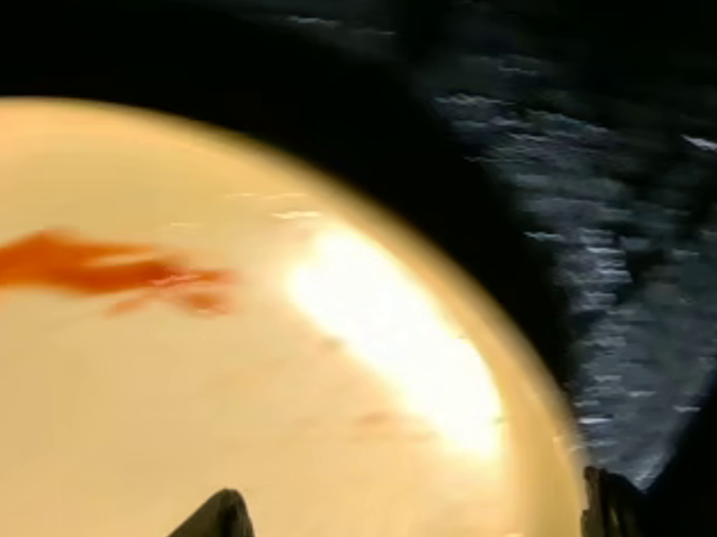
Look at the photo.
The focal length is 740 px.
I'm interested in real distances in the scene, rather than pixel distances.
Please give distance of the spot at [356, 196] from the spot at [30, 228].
Just about 6.2 cm.
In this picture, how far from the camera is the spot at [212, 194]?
It's 13.4 cm away.
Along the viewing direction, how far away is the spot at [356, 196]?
Looks like 13.3 cm.
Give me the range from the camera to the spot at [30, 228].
14.3 cm.
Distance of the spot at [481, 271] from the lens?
Its depth is about 13.6 cm.
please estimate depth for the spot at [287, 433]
Close to 15.4 cm.
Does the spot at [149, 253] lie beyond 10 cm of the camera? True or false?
true
